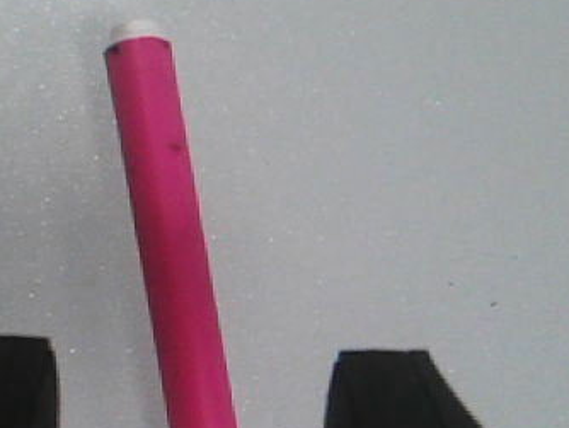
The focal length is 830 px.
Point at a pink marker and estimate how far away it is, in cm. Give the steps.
Position in the image: (201, 422)
Endpoints: (154, 331), (218, 319)
Apparent size = √((218 − 154)² + (331 − 319)²) = 65 px
Actual size ≈ 1.4 cm
Depth = focal length × actual size / apparent size = 830 × 1.4 / 65 = 17.9 cm
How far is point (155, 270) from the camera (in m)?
0.186
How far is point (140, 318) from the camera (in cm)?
19.7
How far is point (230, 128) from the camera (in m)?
0.203
